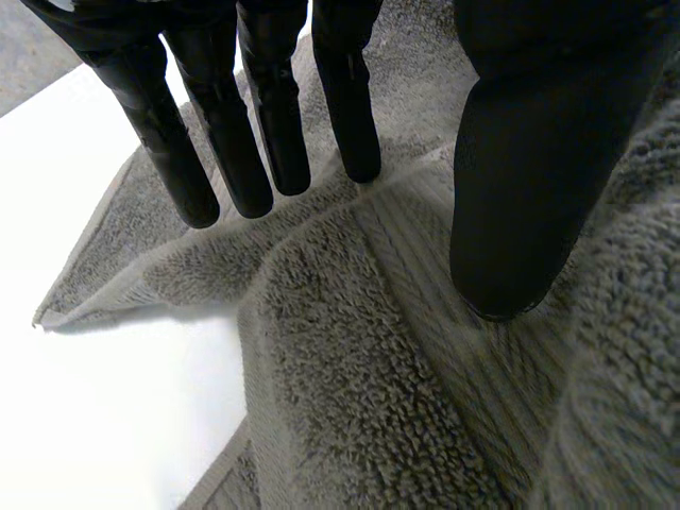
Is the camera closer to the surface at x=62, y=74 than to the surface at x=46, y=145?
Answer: No.
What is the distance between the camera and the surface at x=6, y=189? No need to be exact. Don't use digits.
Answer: Fifteen inches.
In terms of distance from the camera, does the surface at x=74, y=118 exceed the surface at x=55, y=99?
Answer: No.
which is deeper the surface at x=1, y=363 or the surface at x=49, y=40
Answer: The surface at x=49, y=40.
